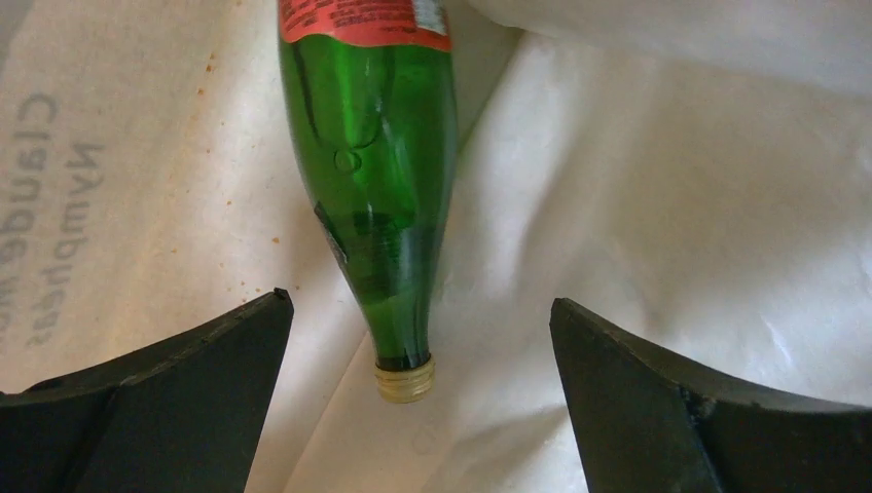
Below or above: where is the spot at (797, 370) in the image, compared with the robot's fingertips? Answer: below
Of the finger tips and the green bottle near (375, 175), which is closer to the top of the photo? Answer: the green bottle near (375, 175)
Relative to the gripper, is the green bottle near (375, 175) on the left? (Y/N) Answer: Y
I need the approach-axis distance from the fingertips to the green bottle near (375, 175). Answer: 3.9 centimeters
